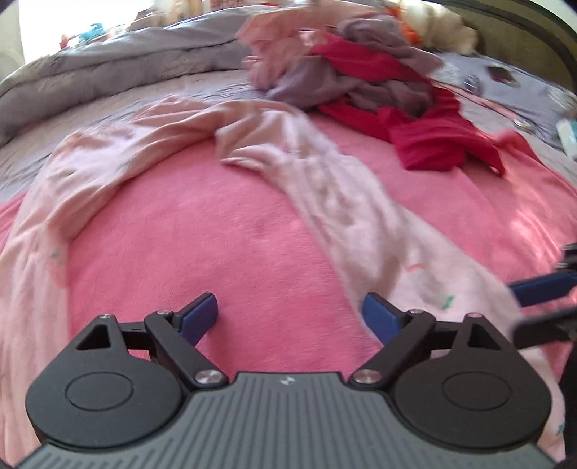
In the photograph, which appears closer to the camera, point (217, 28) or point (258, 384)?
point (258, 384)

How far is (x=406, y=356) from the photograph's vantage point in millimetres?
66

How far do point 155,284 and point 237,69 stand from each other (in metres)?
0.807

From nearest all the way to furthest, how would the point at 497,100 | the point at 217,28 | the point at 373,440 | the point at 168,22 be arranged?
the point at 373,440 < the point at 497,100 < the point at 217,28 < the point at 168,22

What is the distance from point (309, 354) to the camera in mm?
134

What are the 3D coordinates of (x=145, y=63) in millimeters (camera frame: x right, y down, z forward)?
(-445, -523, 617)

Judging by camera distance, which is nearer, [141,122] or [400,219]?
[400,219]

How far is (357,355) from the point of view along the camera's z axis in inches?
5.21

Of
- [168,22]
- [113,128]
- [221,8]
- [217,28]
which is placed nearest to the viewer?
[113,128]

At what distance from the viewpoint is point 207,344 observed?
13.7 cm

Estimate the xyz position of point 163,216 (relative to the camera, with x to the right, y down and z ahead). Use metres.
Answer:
(-0.113, -0.015, 0.221)

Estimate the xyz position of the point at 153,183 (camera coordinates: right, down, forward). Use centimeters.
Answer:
(-14.9, -5.4, 26.2)

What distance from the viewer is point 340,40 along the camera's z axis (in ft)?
1.091

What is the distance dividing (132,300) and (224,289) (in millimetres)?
67

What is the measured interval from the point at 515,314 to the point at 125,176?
0.373 metres

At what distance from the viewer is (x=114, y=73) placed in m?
0.583

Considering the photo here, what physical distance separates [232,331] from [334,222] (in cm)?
10.3

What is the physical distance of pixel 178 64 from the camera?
0.664 m

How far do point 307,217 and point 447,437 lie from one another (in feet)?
0.601

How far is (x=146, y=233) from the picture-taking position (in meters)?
0.204

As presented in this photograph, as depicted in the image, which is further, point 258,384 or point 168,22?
point 168,22

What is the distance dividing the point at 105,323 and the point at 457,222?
0.263 metres

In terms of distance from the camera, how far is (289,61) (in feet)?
1.415
